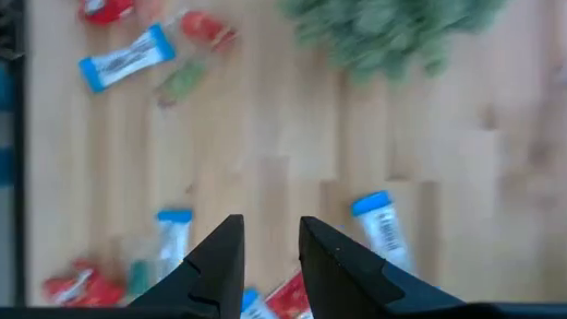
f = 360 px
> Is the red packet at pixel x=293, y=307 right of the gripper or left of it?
Right.
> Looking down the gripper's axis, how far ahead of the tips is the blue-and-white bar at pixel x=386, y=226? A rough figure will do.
17cm.
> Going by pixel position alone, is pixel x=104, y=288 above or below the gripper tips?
Below.
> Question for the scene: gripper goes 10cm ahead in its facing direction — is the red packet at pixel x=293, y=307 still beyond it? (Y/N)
Y.
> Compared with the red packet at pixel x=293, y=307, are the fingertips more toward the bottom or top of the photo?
Top.
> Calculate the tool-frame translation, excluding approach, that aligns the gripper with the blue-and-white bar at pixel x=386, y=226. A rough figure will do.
Right by 11cm, down by 9cm.
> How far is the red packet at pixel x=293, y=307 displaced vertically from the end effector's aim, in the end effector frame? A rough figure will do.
Down by 17cm.
